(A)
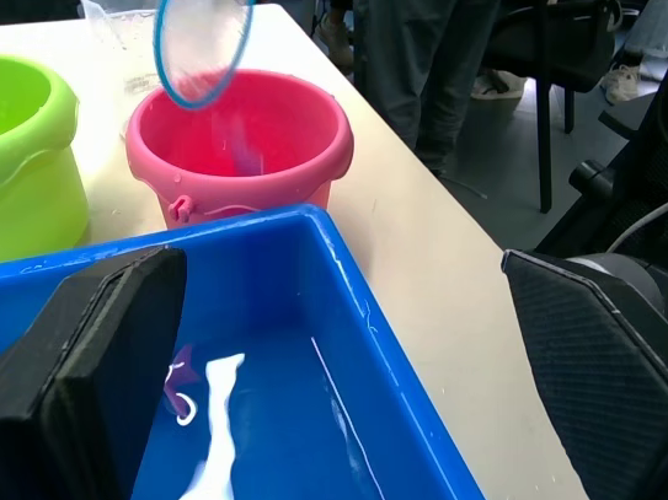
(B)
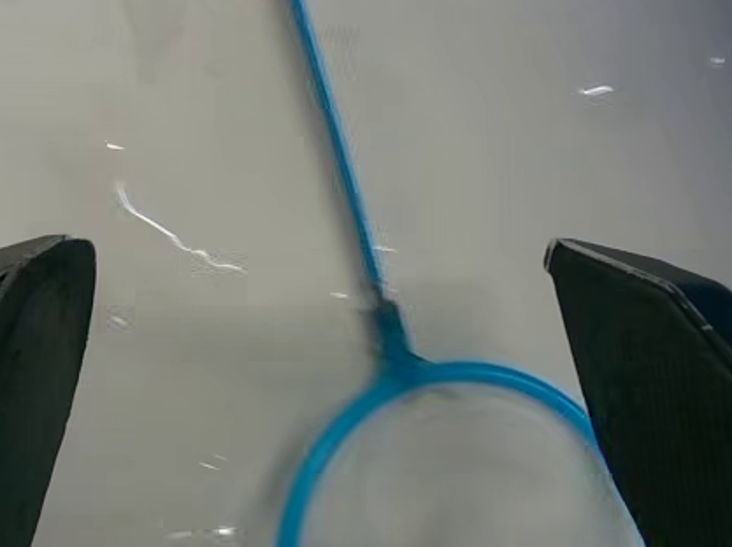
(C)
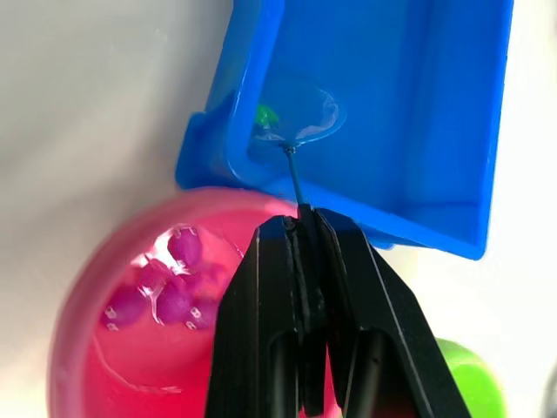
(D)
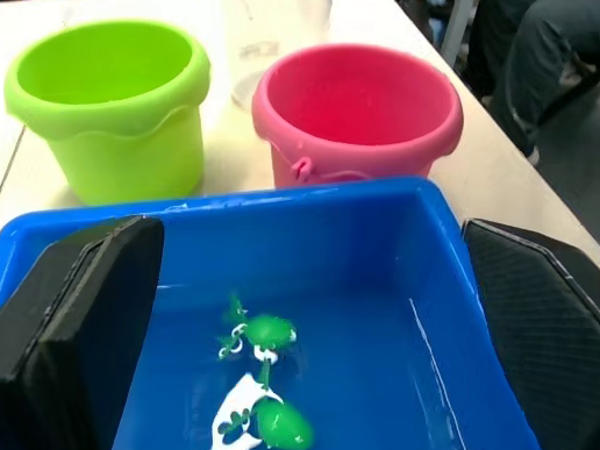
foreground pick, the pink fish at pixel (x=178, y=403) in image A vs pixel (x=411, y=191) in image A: The pink fish at pixel (x=178, y=403) in image A.
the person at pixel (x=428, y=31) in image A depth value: 90.6cm.
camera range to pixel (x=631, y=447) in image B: 8.0cm.
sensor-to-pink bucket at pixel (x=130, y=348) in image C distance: 16.0cm.
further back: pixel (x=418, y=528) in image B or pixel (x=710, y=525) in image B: Pixel (x=418, y=528) in image B.
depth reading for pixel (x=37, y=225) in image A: 24.1cm.
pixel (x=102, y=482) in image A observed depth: 6.1cm.
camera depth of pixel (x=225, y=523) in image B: 10.8cm.
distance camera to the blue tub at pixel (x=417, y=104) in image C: 27.2cm.
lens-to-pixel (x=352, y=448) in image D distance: 18.5cm.
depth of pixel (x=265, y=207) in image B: 11.7cm.
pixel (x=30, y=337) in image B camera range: 7.2cm.
